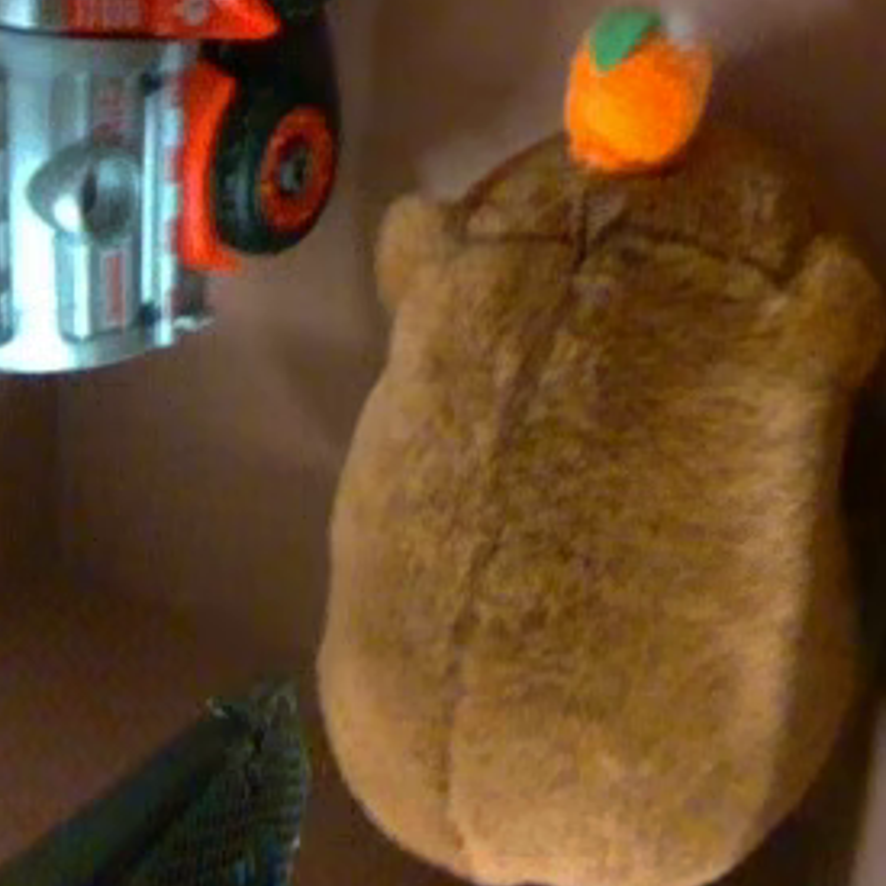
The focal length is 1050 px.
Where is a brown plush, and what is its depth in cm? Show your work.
Position in the image: (591, 649)
Edge pixels: (344, 481), (837, 529)
Size in pixels = sqrt((837 - 344)^2 + (529 - 481)^2) = 495 px
Real size ≈ 6.6 cm
Distance = focal length * real size / size in pixels = 1050 * 6.6 / 495 = 14.0 cm
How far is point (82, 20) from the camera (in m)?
0.140
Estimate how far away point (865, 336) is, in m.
0.140
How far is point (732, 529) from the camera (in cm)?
13.2
